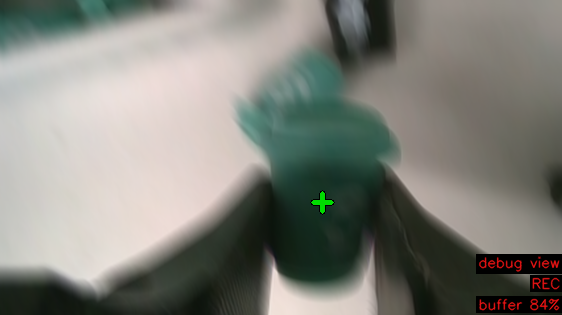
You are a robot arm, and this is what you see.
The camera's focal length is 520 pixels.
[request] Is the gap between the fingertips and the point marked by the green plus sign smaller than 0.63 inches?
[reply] Nope.
